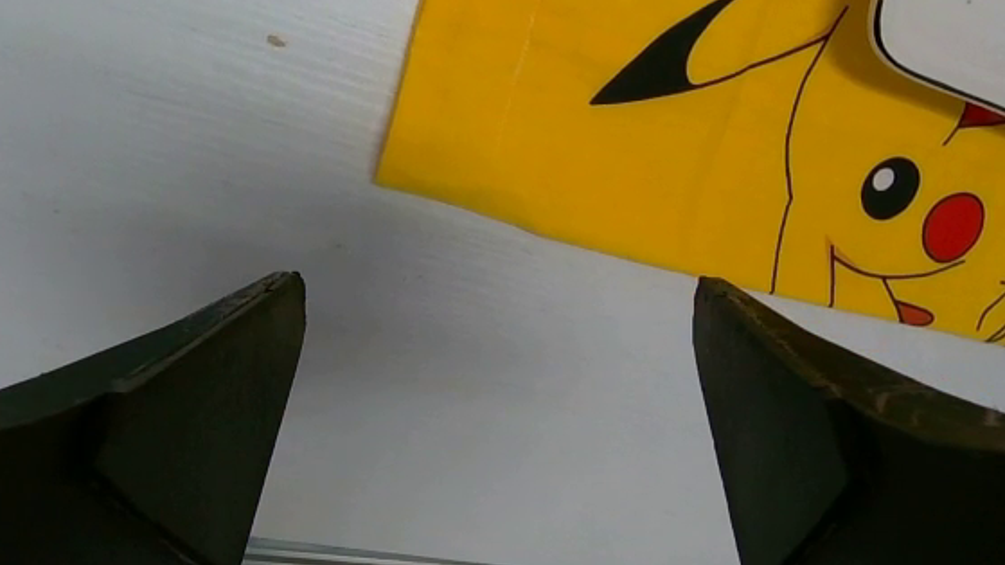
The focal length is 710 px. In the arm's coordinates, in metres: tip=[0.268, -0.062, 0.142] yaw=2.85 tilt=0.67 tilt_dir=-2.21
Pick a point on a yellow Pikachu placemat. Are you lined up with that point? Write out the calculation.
Yellow Pikachu placemat: pixel (648, 80)
Going straight down, the gripper lands at: (422, 172)
Error right in the picture ≈ 0.089 m
Error up in the picture ≈ 0.033 m
Picture right, in the arm's axes = (cos(yaw), sin(yaw)) = (cos(2.85), sin(2.85)) = (-0.958, 0.287)
Picture up, in the arm's axes = (-sin(yaw), cos(yaw)) = (-0.287, -0.958)
Move = error right × picture right + error up × picture up = 0.089 × (-0.958, 0.287) + 0.033 × (-0.287, -0.958) = (-0.095, -0.006) m
New position = tip + move = (0.268, -0.062) + (-0.095, -0.006) = (0.173, -0.068) m
Length of the move = √((-0.095)² + (-0.006)²) = 0.095 m
Lined up (within 0.02 m)? 0.095 ≥ 0.02, so no
